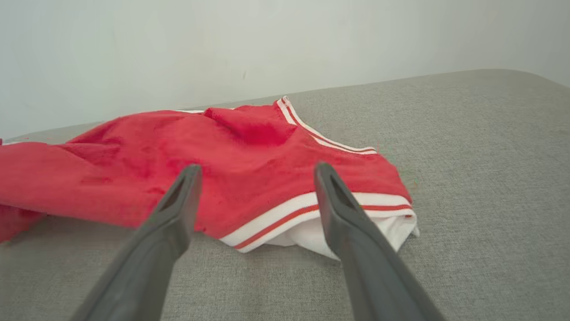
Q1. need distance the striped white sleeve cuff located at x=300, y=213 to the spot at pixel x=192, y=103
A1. 56.7cm

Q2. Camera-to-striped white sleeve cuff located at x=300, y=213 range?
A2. 18.8cm

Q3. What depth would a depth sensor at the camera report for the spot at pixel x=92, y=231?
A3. 24.4cm

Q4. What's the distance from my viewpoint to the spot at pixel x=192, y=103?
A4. 67.3cm

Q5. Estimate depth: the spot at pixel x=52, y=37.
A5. 59.6cm

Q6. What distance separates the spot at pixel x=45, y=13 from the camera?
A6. 57.2cm

